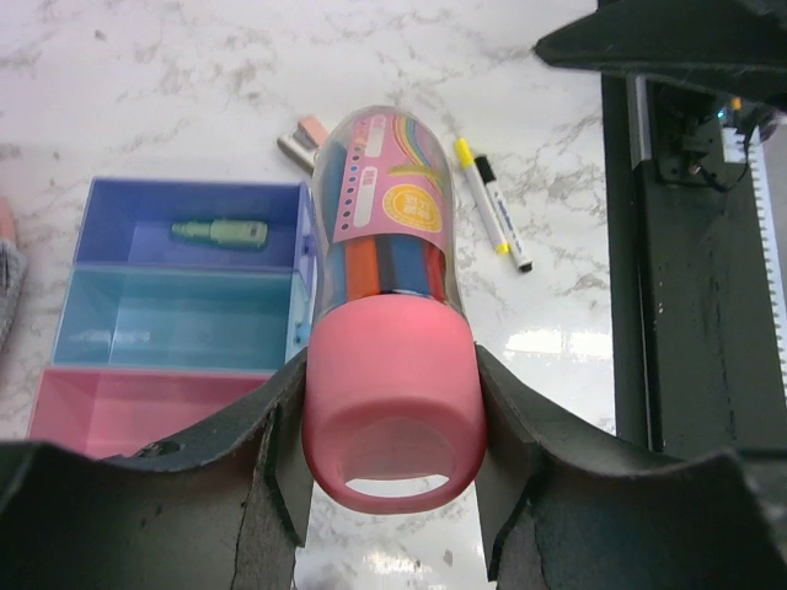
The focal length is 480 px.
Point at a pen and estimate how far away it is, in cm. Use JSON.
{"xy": [462, 150], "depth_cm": 46.7}
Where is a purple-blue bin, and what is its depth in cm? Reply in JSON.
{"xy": [129, 214], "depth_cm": 41.8}
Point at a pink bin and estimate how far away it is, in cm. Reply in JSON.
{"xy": [100, 414], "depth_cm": 38.7}
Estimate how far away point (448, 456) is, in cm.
10.6
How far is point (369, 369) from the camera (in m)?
0.100
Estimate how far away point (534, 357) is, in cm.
42.4
